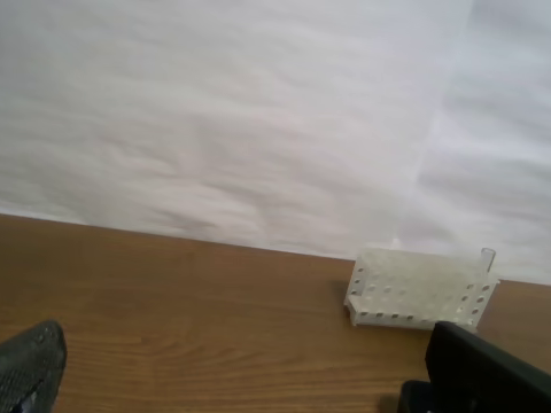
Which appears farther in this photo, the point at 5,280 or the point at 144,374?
the point at 5,280

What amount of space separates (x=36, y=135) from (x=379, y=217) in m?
0.595

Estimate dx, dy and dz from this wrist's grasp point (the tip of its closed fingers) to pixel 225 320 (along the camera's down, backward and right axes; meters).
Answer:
(0.111, -0.378, -0.057)

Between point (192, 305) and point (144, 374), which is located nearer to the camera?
point (144, 374)

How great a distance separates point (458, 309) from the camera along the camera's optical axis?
1.735 feet

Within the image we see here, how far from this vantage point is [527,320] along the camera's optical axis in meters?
0.609

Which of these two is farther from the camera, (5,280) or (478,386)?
(5,280)

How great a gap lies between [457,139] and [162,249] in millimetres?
514

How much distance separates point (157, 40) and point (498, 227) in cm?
65.4

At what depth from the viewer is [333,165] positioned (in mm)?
626

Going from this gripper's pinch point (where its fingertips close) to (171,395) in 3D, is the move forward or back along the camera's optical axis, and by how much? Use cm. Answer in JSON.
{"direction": "forward", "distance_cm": 26.0}

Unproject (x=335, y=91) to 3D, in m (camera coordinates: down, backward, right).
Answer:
(-0.176, -0.578, 0.091)

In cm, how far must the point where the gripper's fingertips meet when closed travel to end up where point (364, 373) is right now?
38.9

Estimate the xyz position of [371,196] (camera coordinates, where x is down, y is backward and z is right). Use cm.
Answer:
(-1.7, -65.3, 16.3)

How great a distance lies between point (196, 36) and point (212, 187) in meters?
0.236

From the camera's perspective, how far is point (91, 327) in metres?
0.417

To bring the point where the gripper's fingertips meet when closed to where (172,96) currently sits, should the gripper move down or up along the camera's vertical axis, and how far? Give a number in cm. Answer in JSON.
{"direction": "up", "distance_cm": 20.5}

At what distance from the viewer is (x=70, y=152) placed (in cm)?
58.7

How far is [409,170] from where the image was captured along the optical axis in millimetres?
639

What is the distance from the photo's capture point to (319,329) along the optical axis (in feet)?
1.618

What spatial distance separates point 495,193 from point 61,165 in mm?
739

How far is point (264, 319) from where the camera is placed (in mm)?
492

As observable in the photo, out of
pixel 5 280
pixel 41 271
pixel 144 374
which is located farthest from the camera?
pixel 41 271

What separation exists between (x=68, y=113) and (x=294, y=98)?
1.173 ft

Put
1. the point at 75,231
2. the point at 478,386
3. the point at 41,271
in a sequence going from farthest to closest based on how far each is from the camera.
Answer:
the point at 75,231 > the point at 41,271 > the point at 478,386

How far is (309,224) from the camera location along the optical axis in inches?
26.26

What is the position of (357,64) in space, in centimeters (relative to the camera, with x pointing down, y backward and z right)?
(-21.2, -56.5, 12.1)
